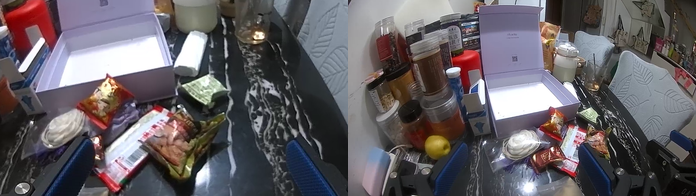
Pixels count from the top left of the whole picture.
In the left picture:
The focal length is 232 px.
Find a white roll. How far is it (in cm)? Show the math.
Pixel: (192, 54)
Edges: (180, 51), (202, 57)
Size in pixels = sqrt((202 - 180)**2 + (57 - 51)**2) = 23 px
Actual size ~ 4.2 cm
Distance = focal length * actual size / size in pixels = 232 * 4.2 / 23 = 42.4 cm
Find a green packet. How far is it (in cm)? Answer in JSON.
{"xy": [203, 91], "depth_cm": 34.4}
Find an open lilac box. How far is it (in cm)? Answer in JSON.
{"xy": [107, 56], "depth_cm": 46.7}
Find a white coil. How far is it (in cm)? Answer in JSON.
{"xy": [62, 127], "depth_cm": 27.8}
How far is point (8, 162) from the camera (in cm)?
25.1
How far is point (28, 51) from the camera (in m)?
0.38
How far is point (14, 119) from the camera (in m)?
0.33
